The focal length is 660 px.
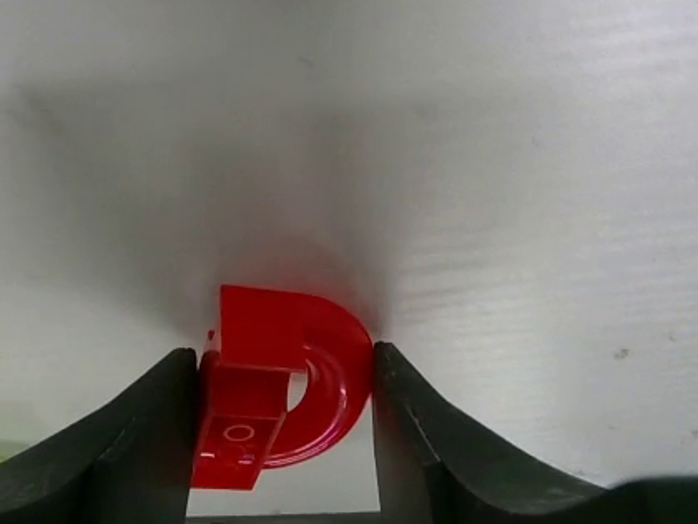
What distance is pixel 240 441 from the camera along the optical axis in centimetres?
14.2

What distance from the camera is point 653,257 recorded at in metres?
0.14

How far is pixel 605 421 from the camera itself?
17.9 cm

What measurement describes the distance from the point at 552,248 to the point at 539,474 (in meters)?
0.07

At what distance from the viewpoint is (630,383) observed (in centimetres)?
16.7

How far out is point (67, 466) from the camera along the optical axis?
0.08m

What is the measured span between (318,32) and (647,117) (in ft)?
0.19

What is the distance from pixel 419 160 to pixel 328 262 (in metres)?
0.03

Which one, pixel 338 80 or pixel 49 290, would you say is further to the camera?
pixel 49 290

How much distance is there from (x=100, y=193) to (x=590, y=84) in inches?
3.65

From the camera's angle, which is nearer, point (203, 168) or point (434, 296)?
point (203, 168)

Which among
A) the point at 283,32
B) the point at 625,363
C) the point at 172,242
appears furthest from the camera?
the point at 625,363

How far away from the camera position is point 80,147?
121mm

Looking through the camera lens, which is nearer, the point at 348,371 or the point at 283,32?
the point at 283,32

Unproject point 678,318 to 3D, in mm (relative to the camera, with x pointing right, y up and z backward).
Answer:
(74, -13, -151)

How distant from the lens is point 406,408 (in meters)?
0.10

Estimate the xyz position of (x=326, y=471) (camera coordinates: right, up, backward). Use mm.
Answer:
(-7, -64, -200)

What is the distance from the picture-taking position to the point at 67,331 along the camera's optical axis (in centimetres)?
15.7

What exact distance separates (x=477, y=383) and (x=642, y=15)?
3.71 inches

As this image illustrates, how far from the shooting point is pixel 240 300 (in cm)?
14.1

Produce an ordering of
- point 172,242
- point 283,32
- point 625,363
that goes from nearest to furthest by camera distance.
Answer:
point 283,32, point 172,242, point 625,363

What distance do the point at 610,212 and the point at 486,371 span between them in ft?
0.17

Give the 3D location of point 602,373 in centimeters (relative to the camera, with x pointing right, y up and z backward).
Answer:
(6.2, -2.7, -16.4)
